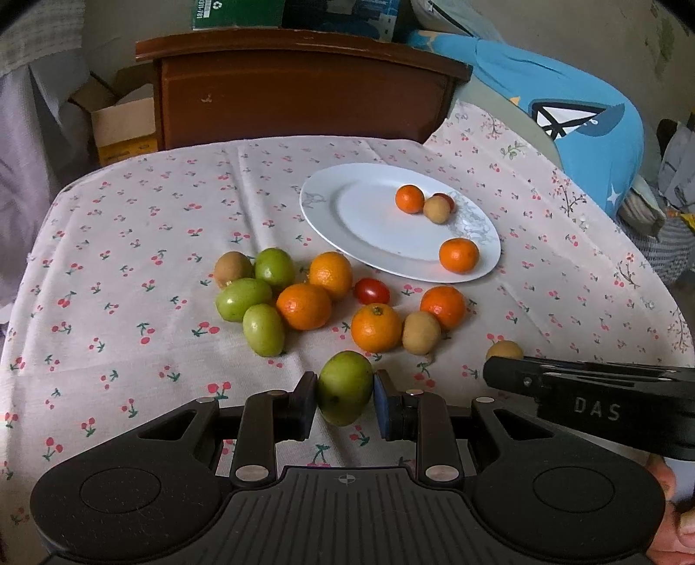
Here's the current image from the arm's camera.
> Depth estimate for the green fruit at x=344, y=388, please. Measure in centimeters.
13.8
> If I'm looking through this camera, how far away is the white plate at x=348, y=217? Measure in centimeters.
29.5
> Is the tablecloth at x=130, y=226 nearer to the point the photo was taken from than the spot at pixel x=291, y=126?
Yep
